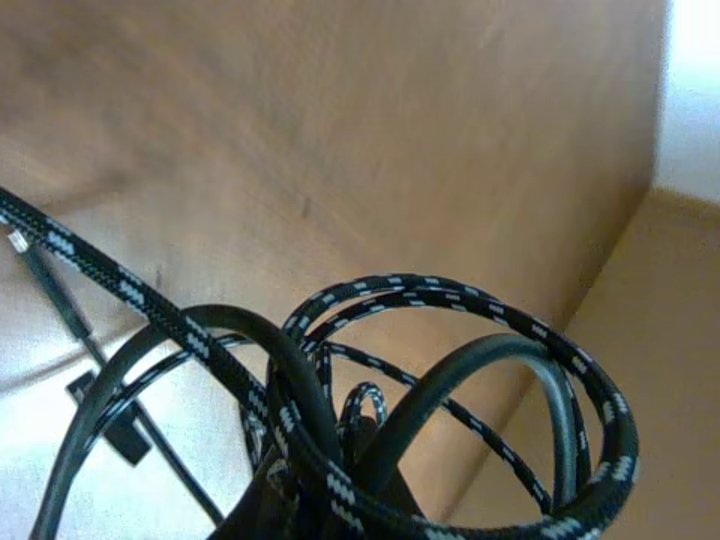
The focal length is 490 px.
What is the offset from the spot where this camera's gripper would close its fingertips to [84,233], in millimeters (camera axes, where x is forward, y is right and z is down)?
(76, -94, -47)

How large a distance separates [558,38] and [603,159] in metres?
0.26

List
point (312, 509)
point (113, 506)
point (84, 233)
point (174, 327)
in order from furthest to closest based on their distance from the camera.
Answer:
point (113, 506) → point (84, 233) → point (174, 327) → point (312, 509)

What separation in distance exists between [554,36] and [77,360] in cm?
37.7

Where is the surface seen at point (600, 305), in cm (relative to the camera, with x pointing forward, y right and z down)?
(84.8, 41.2, 6.0)

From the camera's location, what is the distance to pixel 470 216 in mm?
388

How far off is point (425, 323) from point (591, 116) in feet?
0.91

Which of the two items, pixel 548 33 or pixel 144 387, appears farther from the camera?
pixel 548 33

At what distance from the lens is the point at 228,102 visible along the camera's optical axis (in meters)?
0.19

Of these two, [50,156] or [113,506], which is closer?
[50,156]

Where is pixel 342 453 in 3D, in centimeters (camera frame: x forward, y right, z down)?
(7.7, -0.3, 2.9)

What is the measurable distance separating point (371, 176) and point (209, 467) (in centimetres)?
19.3

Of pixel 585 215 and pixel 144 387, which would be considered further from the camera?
pixel 585 215

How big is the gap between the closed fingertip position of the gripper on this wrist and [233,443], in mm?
217

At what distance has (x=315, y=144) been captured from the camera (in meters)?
0.23

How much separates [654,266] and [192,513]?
0.82 metres

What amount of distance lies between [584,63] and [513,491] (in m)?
0.68

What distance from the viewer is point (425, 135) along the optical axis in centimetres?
29.8

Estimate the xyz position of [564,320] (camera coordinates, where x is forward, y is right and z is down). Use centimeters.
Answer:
(80.5, 33.3, 8.2)

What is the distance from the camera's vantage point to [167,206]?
0.19 m

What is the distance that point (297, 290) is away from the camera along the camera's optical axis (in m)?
0.27

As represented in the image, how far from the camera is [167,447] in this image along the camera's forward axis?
0.25m

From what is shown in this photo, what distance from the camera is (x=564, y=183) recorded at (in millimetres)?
517

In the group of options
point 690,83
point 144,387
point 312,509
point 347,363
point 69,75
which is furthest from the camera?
point 690,83

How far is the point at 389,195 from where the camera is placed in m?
0.30

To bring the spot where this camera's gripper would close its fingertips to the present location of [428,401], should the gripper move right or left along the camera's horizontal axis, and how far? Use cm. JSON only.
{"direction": "right", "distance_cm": 1.7}

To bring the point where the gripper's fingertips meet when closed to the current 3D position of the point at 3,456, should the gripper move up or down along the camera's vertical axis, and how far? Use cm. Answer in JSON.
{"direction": "down", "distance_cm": 3.9}
